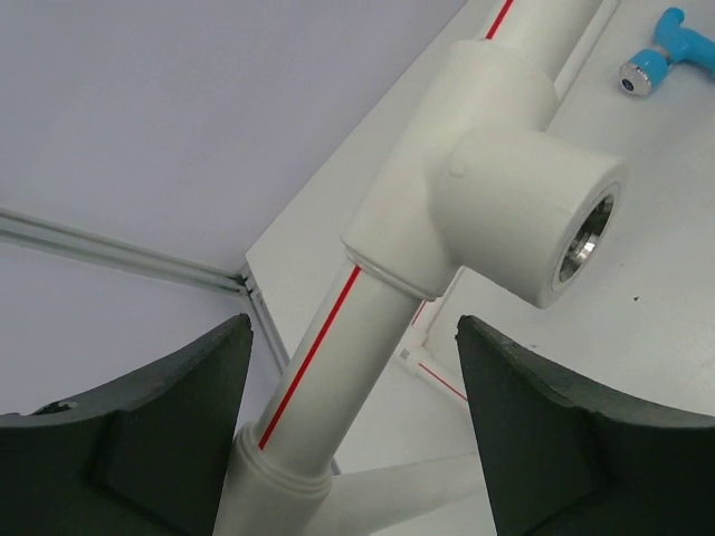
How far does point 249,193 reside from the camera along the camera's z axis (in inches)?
26.84

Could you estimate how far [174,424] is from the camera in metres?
0.089

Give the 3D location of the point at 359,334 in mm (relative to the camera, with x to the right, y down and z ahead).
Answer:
(0, 16, 121)

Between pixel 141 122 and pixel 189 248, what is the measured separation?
0.226 metres

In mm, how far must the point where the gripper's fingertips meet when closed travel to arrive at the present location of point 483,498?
384

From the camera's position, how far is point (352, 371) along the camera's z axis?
0.405ft

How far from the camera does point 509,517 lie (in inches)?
3.96

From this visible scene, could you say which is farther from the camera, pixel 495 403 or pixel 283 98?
pixel 283 98

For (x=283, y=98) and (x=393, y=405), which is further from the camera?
(x=283, y=98)

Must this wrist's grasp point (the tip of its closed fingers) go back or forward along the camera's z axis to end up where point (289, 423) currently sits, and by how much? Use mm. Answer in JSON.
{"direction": "back", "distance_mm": 24}

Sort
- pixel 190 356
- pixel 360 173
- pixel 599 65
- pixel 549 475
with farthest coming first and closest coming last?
pixel 360 173 > pixel 599 65 > pixel 190 356 > pixel 549 475

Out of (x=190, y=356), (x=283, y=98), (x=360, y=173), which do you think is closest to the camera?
(x=190, y=356)

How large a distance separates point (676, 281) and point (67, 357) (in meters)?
0.626

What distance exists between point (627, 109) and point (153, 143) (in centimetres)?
55.3

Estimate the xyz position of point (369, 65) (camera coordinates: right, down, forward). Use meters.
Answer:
(0.012, -0.296, 0.615)

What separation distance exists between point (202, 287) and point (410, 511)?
61.9 centimetres

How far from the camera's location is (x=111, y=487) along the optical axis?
0.067 metres

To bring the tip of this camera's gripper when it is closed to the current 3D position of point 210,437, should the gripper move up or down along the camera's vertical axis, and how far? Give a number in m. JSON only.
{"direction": "down", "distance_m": 0.024}

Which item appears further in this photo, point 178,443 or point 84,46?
point 84,46

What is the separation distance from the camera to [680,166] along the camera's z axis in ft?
1.344

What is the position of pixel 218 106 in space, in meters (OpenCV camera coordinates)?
(-0.183, -0.216, 0.561)

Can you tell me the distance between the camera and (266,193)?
0.697 metres

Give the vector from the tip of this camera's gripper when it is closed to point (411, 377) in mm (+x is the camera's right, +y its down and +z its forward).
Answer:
(63, 106, 375)

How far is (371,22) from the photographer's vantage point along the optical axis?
0.571 m

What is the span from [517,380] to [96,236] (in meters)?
0.656

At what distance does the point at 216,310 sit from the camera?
2.402 ft

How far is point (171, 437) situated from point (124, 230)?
0.625m
